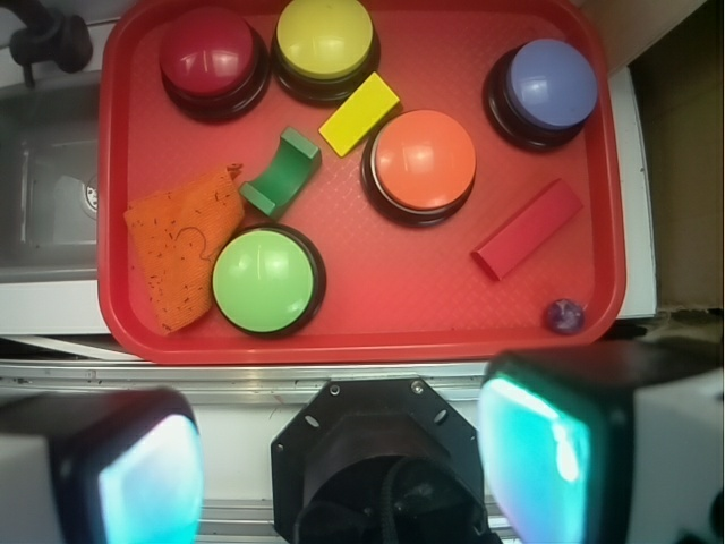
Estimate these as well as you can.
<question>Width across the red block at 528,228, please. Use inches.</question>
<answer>1.2 inches.</answer>
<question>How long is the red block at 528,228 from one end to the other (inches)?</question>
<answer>3.8 inches.</answer>
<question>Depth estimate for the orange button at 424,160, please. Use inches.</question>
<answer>10.3 inches.</answer>
